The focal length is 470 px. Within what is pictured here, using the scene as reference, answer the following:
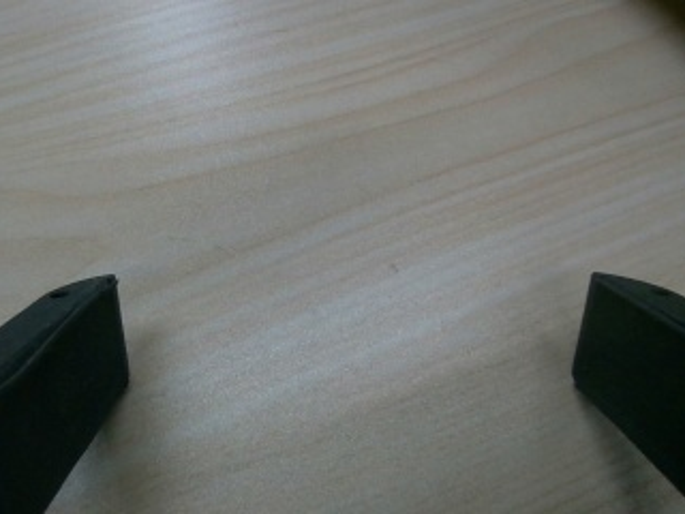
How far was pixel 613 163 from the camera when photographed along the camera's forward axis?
158 mm

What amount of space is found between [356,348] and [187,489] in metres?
0.05

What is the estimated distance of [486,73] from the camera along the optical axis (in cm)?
17.4

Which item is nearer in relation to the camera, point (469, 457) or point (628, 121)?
point (469, 457)

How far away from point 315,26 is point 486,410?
151mm

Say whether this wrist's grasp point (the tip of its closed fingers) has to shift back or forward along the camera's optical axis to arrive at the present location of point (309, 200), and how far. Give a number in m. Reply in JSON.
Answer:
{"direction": "forward", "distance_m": 0.033}

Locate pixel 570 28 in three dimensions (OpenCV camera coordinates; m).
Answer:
(0.089, -0.090, 0.188)

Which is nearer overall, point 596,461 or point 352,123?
point 596,461

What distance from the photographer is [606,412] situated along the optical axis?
0.09 metres

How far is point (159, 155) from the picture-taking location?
0.496 ft

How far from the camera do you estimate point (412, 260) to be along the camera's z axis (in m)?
0.14

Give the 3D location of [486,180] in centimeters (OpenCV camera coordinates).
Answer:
(4.6, -2.4, 15.3)

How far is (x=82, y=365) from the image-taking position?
0.249ft

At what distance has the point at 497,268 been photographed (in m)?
0.14

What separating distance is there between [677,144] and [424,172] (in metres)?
0.09

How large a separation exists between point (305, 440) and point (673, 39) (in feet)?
0.66

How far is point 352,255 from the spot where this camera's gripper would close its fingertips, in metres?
0.03

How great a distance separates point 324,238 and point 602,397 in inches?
3.19

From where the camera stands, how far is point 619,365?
84 mm

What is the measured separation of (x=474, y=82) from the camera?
0.563 feet

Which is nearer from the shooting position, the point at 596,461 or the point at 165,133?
the point at 596,461

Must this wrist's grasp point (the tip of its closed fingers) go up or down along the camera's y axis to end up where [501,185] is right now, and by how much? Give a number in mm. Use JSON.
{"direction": "up", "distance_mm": 31}

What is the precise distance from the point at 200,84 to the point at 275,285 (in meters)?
0.09

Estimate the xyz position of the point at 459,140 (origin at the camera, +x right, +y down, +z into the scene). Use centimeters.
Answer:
(3.9, -3.9, 16.0)

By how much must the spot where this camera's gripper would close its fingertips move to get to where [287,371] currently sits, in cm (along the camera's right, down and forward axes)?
(-1.7, 2.3, 0.9)
